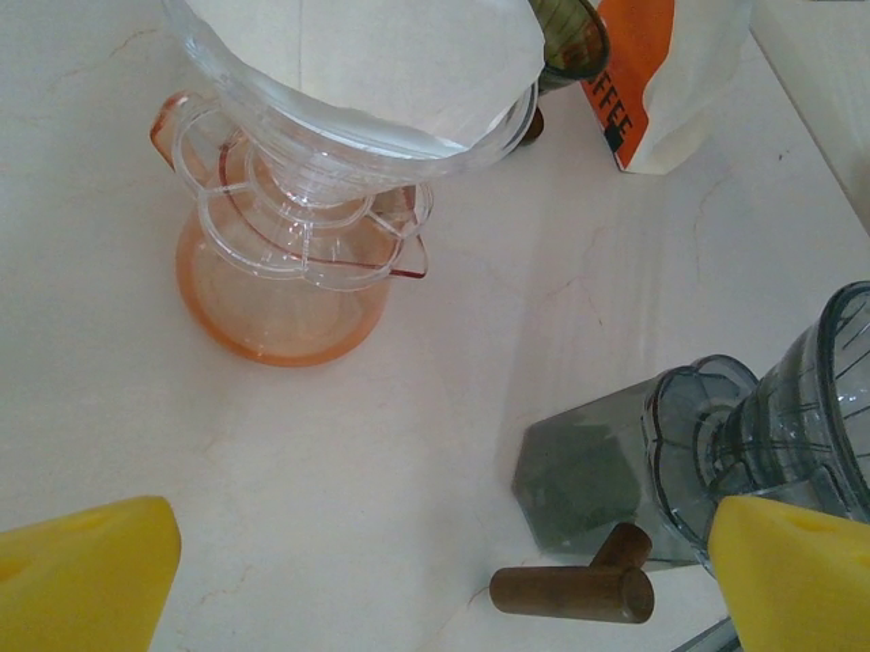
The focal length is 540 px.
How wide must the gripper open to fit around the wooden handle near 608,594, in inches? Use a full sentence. The width across the wooden handle near 608,594 works out to 0.7 inches.
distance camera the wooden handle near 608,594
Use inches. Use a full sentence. The z-distance from the camera to the wooden handle near 608,594 is 7.6 inches.
